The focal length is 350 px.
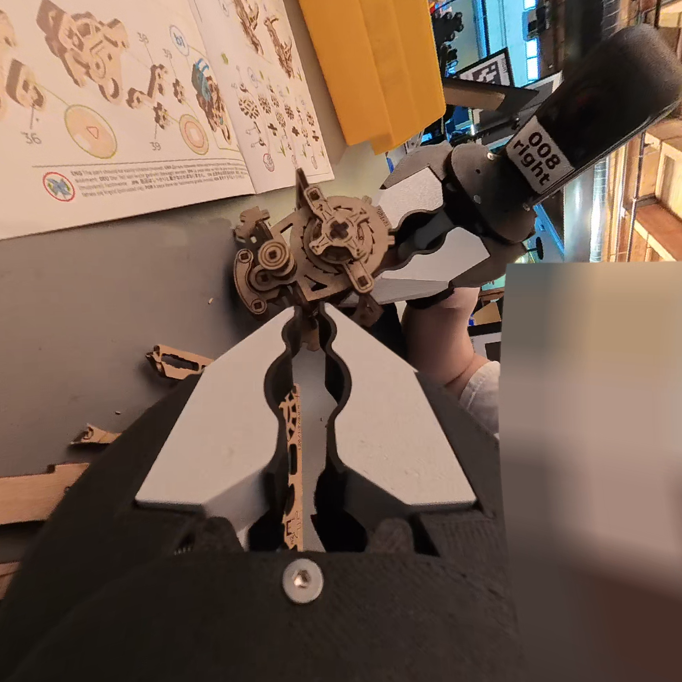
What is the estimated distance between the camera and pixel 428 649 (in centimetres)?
4.5

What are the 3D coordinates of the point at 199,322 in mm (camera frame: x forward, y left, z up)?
(132, 56, 7)

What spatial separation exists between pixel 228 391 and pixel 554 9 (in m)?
6.523

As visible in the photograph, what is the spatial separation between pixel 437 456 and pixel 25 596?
0.240 feet

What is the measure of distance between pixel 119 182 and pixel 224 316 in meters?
0.061

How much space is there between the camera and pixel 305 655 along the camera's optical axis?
4.3cm

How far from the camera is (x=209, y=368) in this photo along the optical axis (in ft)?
0.311

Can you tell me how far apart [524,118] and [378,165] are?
1.330 meters

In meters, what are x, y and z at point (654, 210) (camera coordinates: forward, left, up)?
(5.242, -4.340, 1.823)

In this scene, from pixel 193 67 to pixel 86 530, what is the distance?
0.171 meters

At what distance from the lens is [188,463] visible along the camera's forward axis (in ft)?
0.226

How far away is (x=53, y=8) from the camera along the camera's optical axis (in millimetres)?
93

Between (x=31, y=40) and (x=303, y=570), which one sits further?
(x=31, y=40)

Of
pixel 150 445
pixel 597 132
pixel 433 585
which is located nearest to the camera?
pixel 433 585

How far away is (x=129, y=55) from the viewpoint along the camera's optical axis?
113 mm

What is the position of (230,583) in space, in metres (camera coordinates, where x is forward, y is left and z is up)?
(0.049, 0.016, -0.035)

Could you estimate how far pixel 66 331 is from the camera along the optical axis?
0.086 m

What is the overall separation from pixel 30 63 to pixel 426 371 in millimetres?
395

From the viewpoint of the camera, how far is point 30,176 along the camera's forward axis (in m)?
0.083

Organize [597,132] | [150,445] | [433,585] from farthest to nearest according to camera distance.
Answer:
[597,132]
[150,445]
[433,585]

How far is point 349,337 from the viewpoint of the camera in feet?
0.363

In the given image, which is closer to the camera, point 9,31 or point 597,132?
point 9,31
